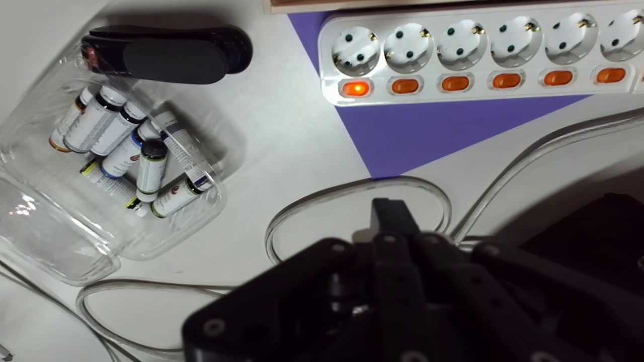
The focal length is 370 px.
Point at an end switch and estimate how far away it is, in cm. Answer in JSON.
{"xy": [355, 89], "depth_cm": 31.5}
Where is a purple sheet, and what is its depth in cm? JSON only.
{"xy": [398, 131], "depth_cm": 37.5}
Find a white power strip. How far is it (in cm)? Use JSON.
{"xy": [478, 55], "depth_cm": 30.1}
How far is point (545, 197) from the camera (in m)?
0.411
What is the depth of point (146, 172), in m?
0.367
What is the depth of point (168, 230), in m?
0.422
